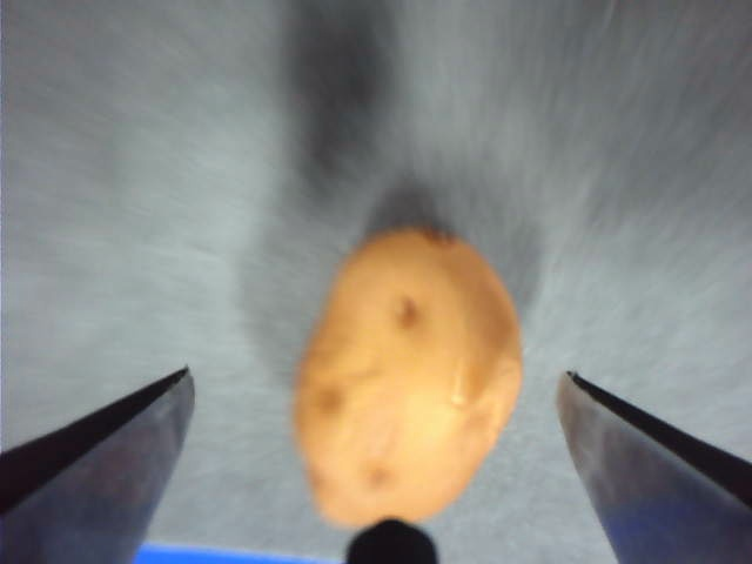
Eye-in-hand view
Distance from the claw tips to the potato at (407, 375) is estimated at 1.5cm.
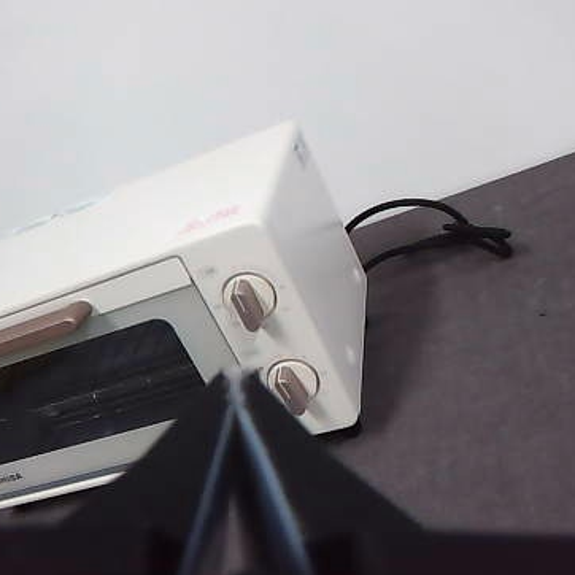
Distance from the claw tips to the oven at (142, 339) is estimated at 40.1cm.
